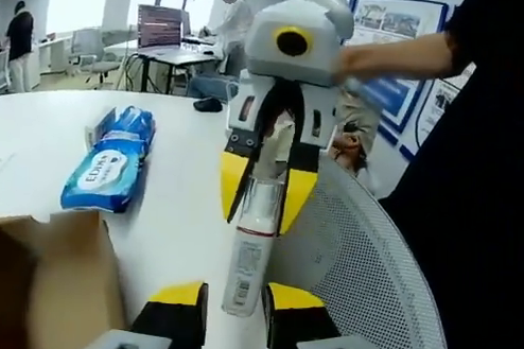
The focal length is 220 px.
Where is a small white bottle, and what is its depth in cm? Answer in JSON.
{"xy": [256, 227], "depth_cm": 15.6}
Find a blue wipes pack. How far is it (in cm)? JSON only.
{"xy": [105, 179], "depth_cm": 29.8}
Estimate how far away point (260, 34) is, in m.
0.136
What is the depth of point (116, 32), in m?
2.957
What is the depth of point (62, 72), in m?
2.640
